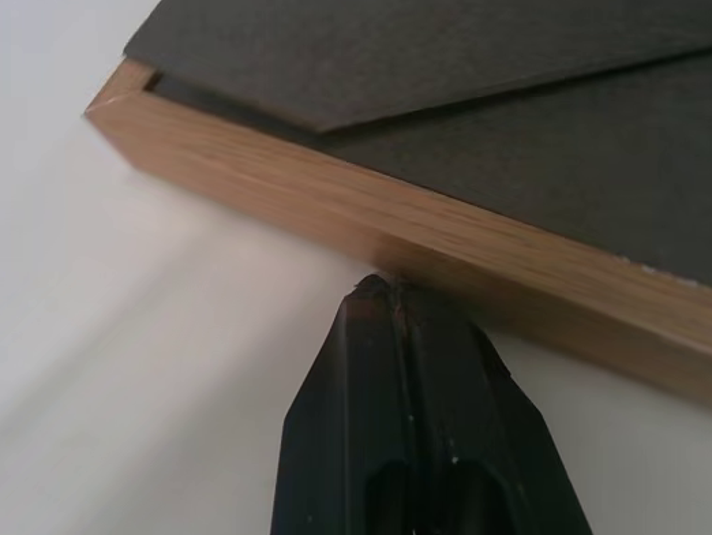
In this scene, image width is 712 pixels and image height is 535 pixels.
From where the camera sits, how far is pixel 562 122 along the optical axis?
82mm

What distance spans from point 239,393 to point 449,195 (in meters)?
0.052

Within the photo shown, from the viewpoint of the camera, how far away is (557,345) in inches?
3.33

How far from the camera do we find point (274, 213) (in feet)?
0.330

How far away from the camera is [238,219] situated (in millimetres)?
111

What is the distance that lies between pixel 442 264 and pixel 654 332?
0.095 feet

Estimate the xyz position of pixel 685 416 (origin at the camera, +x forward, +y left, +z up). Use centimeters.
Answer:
(8.3, -5.0, -2.3)

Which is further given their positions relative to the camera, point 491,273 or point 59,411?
point 59,411

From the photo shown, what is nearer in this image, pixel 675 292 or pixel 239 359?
pixel 675 292

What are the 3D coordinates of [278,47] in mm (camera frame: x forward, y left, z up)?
(98, 14, 41)

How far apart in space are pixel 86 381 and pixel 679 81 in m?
0.117

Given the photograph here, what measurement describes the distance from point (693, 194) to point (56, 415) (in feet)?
0.377

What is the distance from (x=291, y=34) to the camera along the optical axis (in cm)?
9.8

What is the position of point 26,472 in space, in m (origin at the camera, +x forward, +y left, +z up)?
(0.098, 0.061, -0.038)

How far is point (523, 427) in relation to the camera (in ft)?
0.208

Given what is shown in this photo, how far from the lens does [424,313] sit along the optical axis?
75 mm

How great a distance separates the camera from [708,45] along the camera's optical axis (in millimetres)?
83

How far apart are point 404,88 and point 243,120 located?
2.9 cm

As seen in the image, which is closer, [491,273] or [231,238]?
[491,273]

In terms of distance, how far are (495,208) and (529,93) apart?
0.021 m

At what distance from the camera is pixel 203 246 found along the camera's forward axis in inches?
4.35
